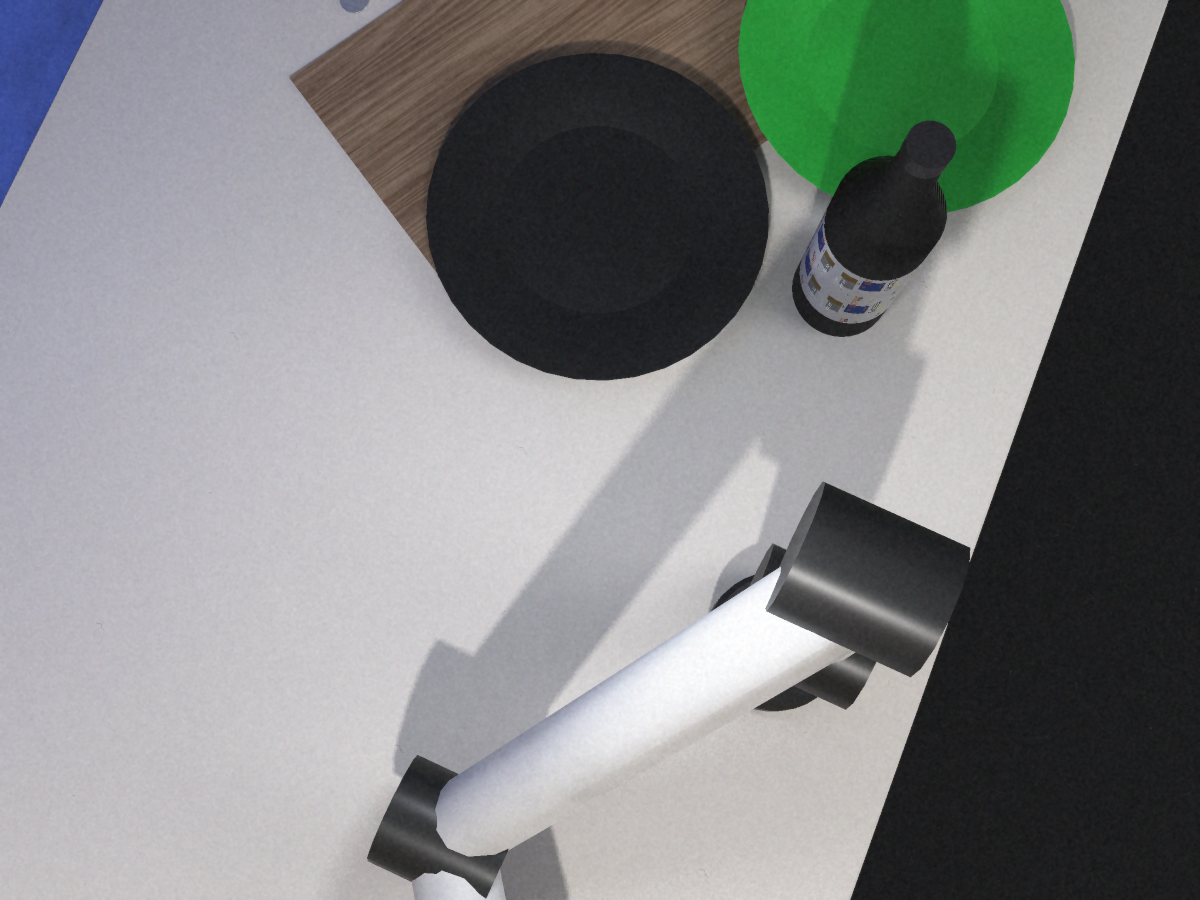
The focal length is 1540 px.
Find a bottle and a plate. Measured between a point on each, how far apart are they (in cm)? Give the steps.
Bottle: at (875, 234), depth ≈ 99.8 cm
Plate: at (597, 216), depth ≈ 120.7 cm
Difference across the image ≈ 18.5 cm
Depth difference = 120.7 − 99.8 = 20.9 cm
Total distance = √(difference across the image² + depth difference²) = √(18.5² + 20.9²) = 27.9 cm
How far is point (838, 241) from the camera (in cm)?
103.0
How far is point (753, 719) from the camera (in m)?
1.15
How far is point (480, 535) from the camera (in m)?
1.17
